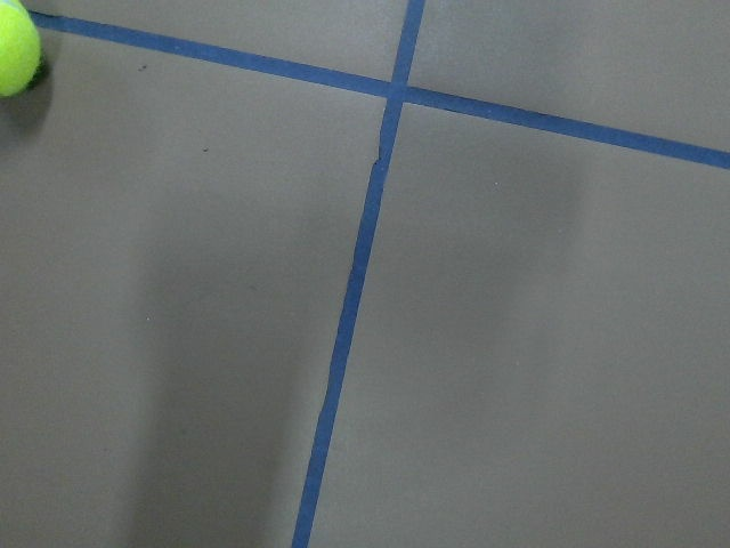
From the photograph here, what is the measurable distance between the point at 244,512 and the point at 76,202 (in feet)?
0.723

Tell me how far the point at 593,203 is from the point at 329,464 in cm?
23.0

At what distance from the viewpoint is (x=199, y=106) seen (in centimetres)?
32.9

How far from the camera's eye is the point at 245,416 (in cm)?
32.9

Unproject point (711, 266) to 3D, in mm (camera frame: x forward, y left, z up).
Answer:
(325, -213, 4)

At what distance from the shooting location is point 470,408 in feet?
1.073

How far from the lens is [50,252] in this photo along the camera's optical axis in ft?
1.085

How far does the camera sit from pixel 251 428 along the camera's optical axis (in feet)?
1.080

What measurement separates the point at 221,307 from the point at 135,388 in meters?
0.075

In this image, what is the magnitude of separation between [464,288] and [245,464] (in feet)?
0.574

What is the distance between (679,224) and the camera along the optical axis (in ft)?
1.066

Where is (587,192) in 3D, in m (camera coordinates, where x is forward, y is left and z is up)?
(0.326, -0.137, 0.049)

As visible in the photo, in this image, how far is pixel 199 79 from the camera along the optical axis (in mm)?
329

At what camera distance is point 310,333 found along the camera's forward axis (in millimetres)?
329

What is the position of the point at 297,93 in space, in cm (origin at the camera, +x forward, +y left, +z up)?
(32.8, 4.3, 11.2)

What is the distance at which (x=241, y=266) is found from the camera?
0.329 m

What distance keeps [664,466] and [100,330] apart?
361 millimetres

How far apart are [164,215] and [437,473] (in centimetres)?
23.4
